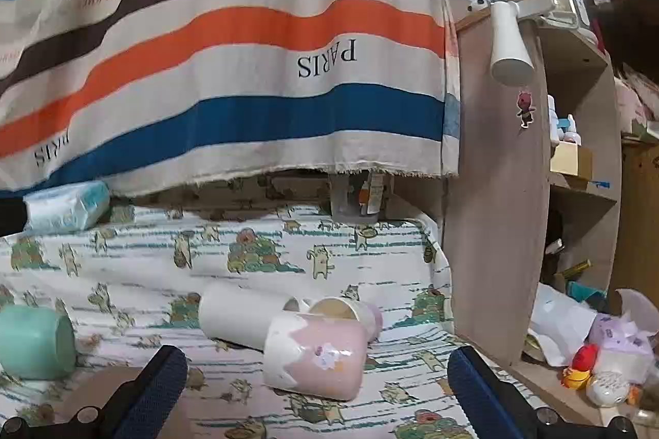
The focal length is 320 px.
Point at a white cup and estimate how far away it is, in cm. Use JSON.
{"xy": [236, 314], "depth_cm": 36.9}
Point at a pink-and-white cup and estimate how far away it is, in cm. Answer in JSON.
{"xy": [313, 354], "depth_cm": 27.3}
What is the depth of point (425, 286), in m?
0.513
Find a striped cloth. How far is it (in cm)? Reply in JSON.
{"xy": [142, 52], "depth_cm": 34.9}
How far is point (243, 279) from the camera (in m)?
0.438
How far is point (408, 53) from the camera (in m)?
0.360
